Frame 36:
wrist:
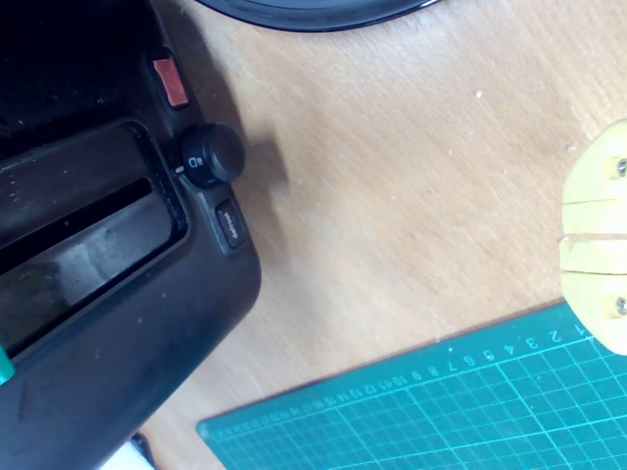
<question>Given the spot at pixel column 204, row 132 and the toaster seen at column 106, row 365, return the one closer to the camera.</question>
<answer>Should be the toaster seen at column 106, row 365.</answer>
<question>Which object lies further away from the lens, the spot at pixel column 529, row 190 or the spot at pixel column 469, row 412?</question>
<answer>The spot at pixel column 469, row 412 lies farther out.</answer>
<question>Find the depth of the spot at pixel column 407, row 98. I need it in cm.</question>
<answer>22.9 cm or so.</answer>
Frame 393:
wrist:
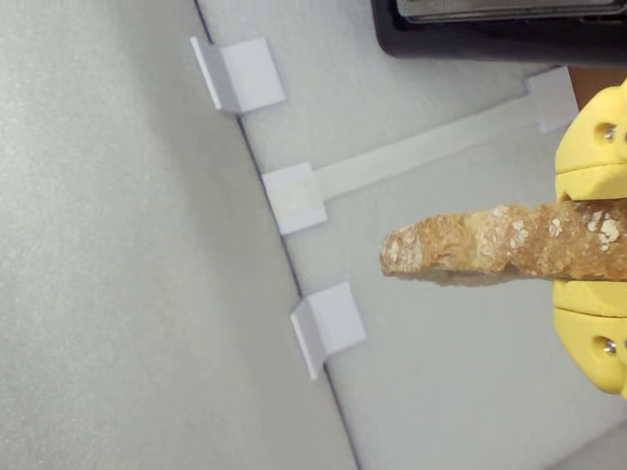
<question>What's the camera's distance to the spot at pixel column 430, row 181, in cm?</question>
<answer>54.2 cm from the camera.</answer>
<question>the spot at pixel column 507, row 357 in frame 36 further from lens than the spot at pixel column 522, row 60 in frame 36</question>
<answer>Yes</answer>
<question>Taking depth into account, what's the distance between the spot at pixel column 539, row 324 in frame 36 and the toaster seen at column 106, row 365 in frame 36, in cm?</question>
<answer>About 20.5 cm apart.</answer>
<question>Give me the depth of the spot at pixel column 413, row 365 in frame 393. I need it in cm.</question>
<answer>Maybe 59.0 cm.</answer>
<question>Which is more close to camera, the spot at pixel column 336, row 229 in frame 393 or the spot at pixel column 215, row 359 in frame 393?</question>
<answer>It's the spot at pixel column 215, row 359 in frame 393.</answer>
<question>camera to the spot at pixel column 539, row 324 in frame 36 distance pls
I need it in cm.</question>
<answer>Depth: 25.1 cm.</answer>
